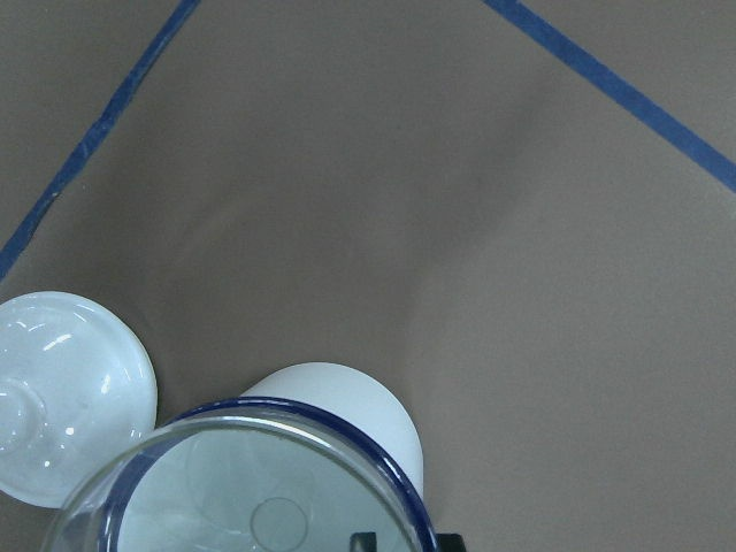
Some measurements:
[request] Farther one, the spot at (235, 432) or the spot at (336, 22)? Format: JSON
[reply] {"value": "spot at (336, 22)"}
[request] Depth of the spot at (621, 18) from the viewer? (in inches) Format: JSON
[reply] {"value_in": 9.4}
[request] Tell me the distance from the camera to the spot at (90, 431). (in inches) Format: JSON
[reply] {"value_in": 9.9}
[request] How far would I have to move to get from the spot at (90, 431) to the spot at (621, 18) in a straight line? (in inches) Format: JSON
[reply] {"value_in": 12.2}
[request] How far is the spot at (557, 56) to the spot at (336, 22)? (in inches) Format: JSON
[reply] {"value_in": 4.1}
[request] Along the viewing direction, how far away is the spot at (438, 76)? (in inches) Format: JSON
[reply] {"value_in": 9.8}
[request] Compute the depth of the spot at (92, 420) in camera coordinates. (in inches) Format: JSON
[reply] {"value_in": 9.9}
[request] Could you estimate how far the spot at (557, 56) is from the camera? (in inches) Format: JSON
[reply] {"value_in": 9.6}
